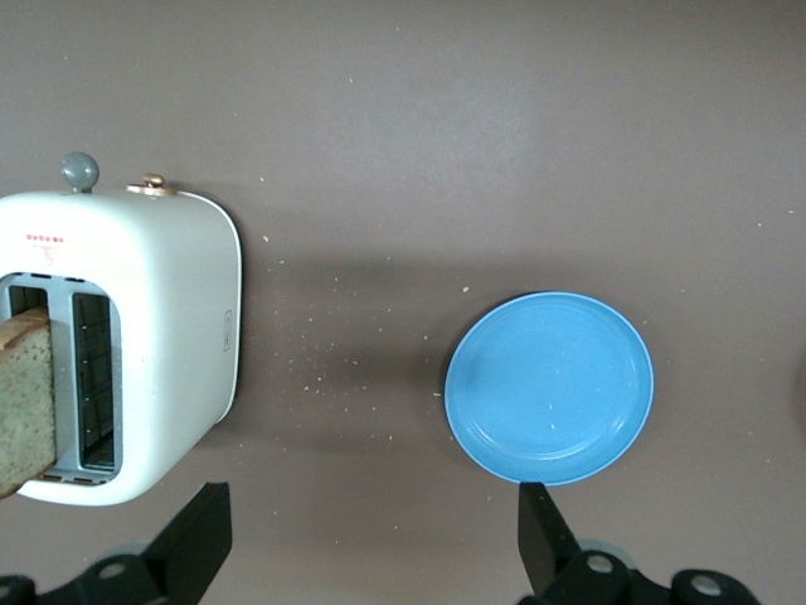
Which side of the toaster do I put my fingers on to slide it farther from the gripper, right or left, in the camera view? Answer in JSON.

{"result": "right"}

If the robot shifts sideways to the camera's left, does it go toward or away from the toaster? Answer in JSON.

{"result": "toward"}

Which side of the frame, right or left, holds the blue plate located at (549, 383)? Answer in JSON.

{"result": "right"}

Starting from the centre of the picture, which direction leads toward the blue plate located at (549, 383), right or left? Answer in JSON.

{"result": "right"}

